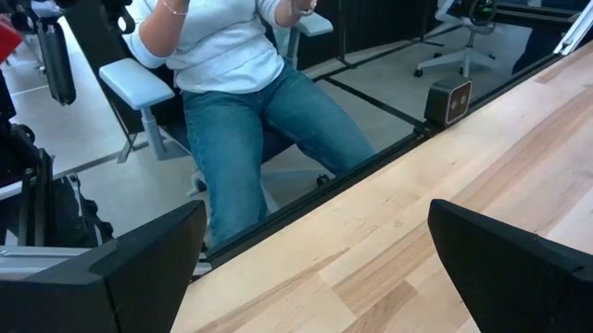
Query: Depth estimate for the point at (571,249), please.
Result: 6.8 centimetres
Query: depth from camera for the point at (530,100)
Result: 39.4 centimetres
Query: For this image, determine the depth of the point at (391,294).
Result: 21.5 centimetres
Query: Judging by depth only, is the point at (303,298) nearer to the viewer than the point at (558,18)?
Result: yep
Query: Compute the depth of the point at (514,102) in camera coordinates.
Result: 39.6 centimetres
Query: What's the range from the camera to the point at (132,83)?
Result: 55.7 centimetres
